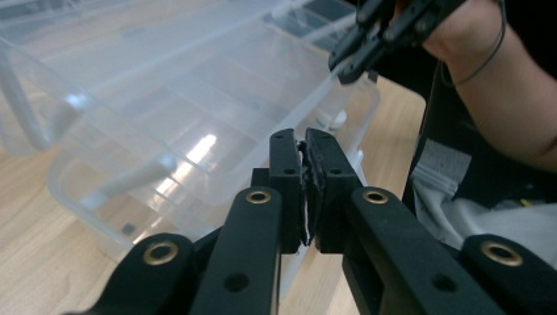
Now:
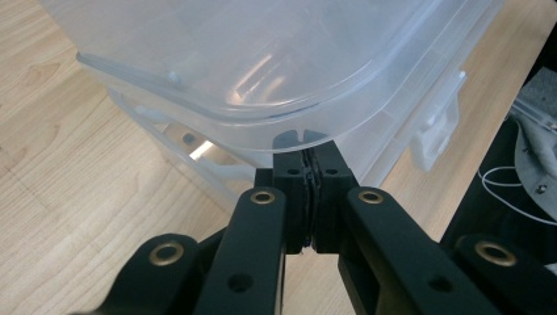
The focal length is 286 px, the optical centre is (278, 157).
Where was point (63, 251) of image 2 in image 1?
out of view
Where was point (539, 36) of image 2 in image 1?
[413, 122]
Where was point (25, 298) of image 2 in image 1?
out of view
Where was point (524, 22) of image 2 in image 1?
[401, 113]
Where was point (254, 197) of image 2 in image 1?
on the gripper
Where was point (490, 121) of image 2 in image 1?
[392, 188]
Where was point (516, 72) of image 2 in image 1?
[404, 149]
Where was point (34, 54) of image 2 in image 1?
out of view
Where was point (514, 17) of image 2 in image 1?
[394, 109]
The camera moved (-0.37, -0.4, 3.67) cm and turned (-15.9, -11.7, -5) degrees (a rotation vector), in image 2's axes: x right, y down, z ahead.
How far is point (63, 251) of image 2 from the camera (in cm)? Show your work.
In image 1: out of view, so can't triangulate
Depth ≈ 23.5 cm
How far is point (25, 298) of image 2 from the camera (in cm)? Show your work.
In image 1: out of view, so can't triangulate
Depth ≈ 22.0 cm
